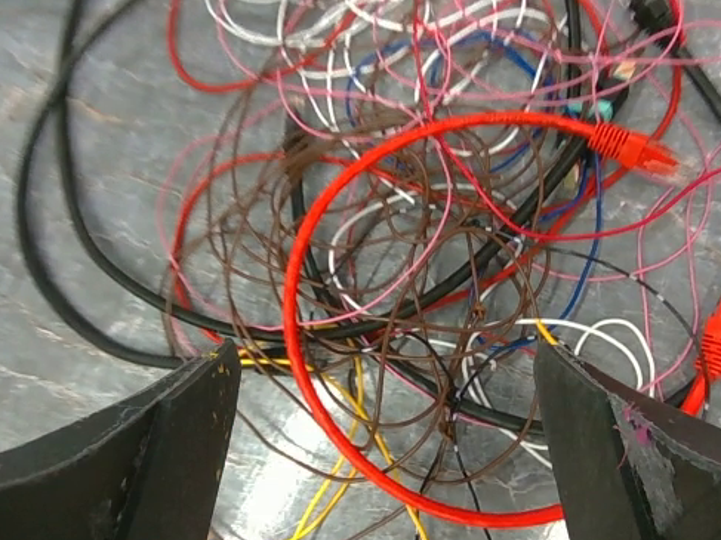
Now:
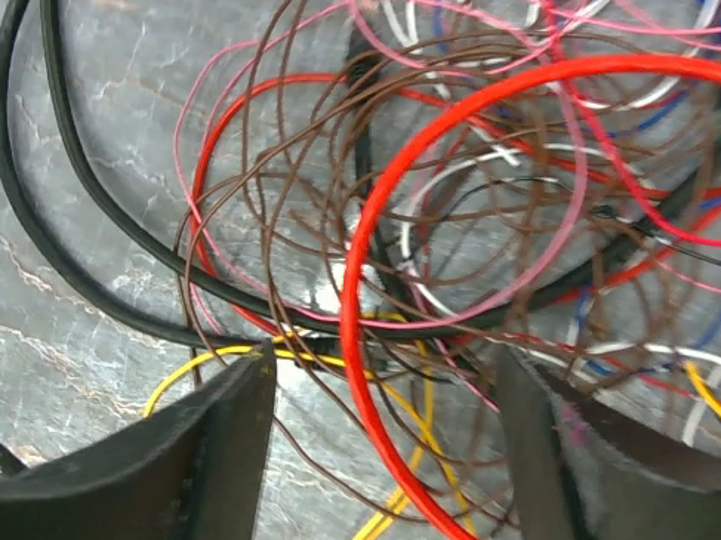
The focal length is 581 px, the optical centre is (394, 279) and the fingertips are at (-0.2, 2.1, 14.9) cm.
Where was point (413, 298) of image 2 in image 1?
[341, 304]
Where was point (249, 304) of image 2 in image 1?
[217, 327]
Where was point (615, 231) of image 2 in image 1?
[484, 239]
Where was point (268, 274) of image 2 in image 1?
[229, 299]
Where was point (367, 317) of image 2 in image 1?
[305, 321]
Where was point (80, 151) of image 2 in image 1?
[84, 229]
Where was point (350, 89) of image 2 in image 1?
[285, 160]
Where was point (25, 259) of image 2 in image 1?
[40, 318]
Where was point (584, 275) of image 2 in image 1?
[464, 273]
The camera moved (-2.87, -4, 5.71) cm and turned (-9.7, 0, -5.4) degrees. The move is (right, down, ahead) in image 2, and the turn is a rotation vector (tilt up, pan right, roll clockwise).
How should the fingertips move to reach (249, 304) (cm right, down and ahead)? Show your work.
Same point in image 1: (217, 327)
Lens distortion: small
Corrected for the turn = (217, 327) rotated by (9.7, 0, 5.4) degrees = (217, 212)
Disparity in y = 212 - 304 = -92 px
Pixels from centre = 212 - 279 = -67 px
Depth = (focal length * move down - pixels from centre * move ahead) / disparity = (581 * (-4) - (-67) * 5.71) / (-92) = (-2324 - (-382.57)) / (-92) = -1941.43 / (-92) = 21.1 cm
Right of the camera = (x - centre x) * depth / focal length = (249 - 394) * 21.1 / 581 = -5.3 cm
Down from the camera = (y - centre y) * depth / focal length = (304 - 279) * 21.1 / 581 = 0.9 cm
From the fingertips = (right, down, depth) - fingertips = (-5.3, 0.9, 21.1) - (-0.2, 2.1, 14.9) = (-5.1, -1.2, 6.2) cm
Would closing now pinch that exact spot? no
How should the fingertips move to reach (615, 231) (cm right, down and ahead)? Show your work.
Same point in image 1: (484, 239)
Lens distortion: small
Corrected for the turn = (484, 239) rotated by (9.7, 0, 5.4) degrees = (494, 147)
Disparity in x = 494 - 615 = -121 px
Pixels from centre = 494 - 394 = 100 px
Depth = (focal length * move right - pixels from centre * move ahead) / disparity = (581 * (-2.87) - 100 * 5.71) / (-121) = (-1667.47 - 571) / (-121) = -2238.47 / (-121) = 18.5 cm
Right of the camera = (x - centre x) * depth / focal length = (615 - 394) * 18.5 / 581 = 7.0 cm
Down from the camera = (y - centre y) * depth / focal length = (231 - 279) * 18.5 / 581 = -1.5 cm
From the fingertips = (right, down, depth) - fingertips = (7.0, -1.5, 18.5) - (-0.2, 2.1, 14.9) = (7.2, -3.6, 3.6) cm
Would closing now pinch that exact spot? no
